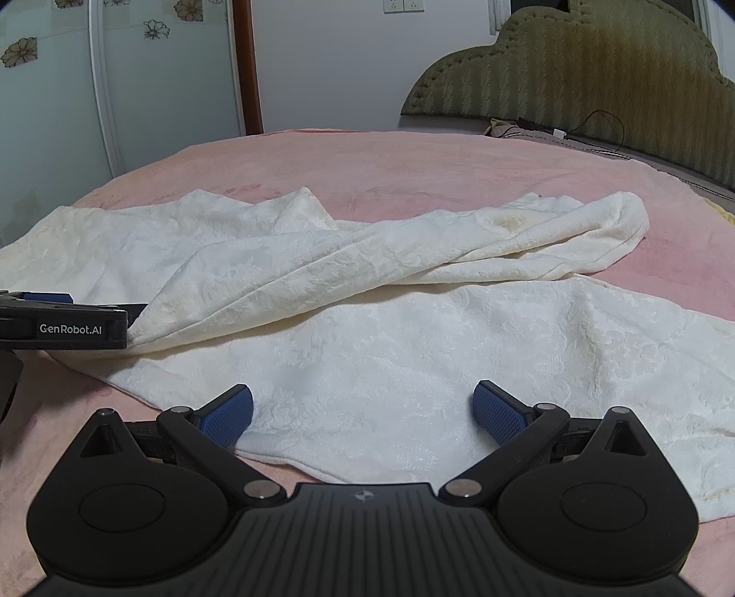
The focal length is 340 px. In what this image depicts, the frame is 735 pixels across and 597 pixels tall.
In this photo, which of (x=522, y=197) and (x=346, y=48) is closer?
(x=522, y=197)

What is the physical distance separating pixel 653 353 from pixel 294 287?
189 millimetres

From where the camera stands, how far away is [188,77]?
1.072 meters

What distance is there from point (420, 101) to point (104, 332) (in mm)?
1463

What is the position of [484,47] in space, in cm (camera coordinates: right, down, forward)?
(47.7, -107.7, 103.1)

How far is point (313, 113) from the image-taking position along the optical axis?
1.454 metres

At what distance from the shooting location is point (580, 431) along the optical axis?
0.078m

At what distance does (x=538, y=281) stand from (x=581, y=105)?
1410 mm

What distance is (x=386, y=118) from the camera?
1371mm

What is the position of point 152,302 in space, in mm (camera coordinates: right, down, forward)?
(-118, -5, 162)

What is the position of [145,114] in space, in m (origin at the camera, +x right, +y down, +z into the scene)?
(-0.842, -0.747, 0.938)

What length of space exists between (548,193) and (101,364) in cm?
42.8

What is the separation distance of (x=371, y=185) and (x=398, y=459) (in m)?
0.304

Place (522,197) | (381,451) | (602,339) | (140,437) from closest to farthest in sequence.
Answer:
(140,437)
(381,451)
(602,339)
(522,197)

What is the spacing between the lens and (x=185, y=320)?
0.515 ft

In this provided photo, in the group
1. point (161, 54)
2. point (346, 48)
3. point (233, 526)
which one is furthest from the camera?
point (346, 48)

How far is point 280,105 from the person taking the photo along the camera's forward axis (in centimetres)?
146.9

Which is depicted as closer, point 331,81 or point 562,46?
point 562,46

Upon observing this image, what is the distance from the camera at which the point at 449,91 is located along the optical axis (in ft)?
3.858

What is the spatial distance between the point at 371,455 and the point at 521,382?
0.070 m

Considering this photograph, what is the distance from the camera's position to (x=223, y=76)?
4.169 ft

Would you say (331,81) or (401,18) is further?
(331,81)

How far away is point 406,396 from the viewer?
0.440ft
